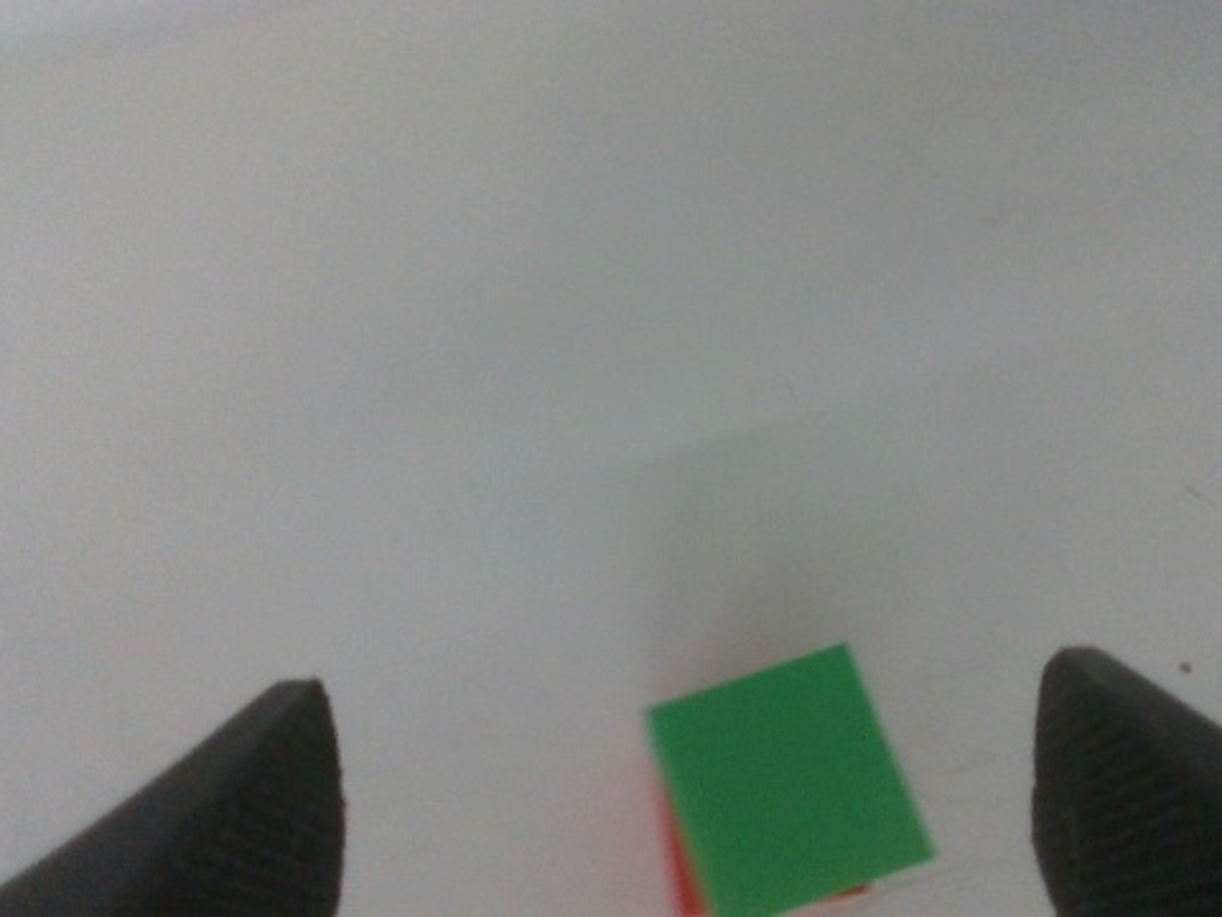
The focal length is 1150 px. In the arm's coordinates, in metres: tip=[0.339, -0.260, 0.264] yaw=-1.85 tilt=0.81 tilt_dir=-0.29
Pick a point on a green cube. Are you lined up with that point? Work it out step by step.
Green cube: at (790, 780)
Going straight down, the gripper lands at: (700, 861)
Error right in the picture ≈ 0.019 m
Error up in the picture ≈ 0.015 m
Picture right, in the arm's axes = (cos(yaw), sin(yaw)) = (cos(-1.85), sin(-1.85)) = (-0.276, -0.961)
Picture up, in the arm's axes = (-sin(yaw), cos(yaw)) = (0.961, -0.276)
Move = error right × picture right + error up × picture up = 0.019 × (-0.276, -0.961) + 0.015 × (0.961, -0.276) = (0.009, -0.022) m
New position = tip + move = (0.339, -0.260) + (0.009, -0.022) = (0.348, -0.282) m
Length of the move = √(0.009² + (-0.022)²) = 0.024 m
Lined up (within 0.02 m)? 0.024 ≥ 0.02, so no
